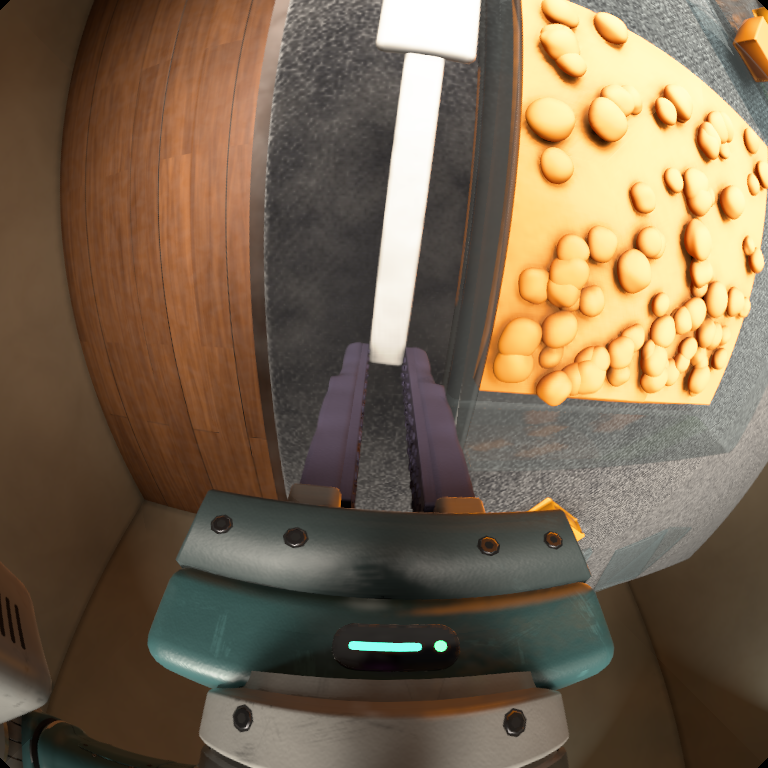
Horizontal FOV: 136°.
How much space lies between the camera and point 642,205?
0.165 meters

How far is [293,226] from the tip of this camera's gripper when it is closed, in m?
0.141

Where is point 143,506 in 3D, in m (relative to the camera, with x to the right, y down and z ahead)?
(-1.505, 0.767, 1.526)

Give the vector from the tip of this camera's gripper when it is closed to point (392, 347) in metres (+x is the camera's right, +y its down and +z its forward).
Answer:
(0.003, -0.005, -0.009)

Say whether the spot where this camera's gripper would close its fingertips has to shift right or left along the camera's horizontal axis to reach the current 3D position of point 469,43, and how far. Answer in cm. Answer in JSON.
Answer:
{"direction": "right", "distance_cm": 3.6}

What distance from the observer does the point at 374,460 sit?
338 millimetres

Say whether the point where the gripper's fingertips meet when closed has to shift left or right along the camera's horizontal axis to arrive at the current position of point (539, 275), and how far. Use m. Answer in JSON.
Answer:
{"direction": "right", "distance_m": 0.108}

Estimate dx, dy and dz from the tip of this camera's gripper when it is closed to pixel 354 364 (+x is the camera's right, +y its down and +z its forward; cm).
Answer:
(-1.4, 0.4, -2.8)

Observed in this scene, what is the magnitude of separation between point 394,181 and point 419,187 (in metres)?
0.011

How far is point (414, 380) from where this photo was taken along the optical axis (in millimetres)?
133

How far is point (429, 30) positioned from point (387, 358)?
0.541 feet

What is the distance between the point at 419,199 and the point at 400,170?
1.6 cm

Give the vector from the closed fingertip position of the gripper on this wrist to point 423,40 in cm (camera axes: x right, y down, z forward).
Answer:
(1.6, -13.5, -8.7)

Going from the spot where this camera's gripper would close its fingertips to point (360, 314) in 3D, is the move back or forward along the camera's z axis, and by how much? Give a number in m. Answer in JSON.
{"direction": "forward", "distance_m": 0.091}

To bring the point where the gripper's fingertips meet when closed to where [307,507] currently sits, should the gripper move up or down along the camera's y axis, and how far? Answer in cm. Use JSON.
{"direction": "down", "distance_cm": 3.7}

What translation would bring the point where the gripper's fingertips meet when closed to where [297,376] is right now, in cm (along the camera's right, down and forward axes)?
(-8.0, 0.6, 12.0)

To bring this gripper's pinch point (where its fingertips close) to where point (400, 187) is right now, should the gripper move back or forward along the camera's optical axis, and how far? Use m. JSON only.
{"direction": "back", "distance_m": 0.046}

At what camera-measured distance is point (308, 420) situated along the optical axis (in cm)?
31.3

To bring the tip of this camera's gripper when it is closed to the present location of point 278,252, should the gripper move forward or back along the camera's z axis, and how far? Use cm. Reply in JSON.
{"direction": "forward", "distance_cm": 6.4}

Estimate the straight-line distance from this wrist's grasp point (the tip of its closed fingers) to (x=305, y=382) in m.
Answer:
0.144
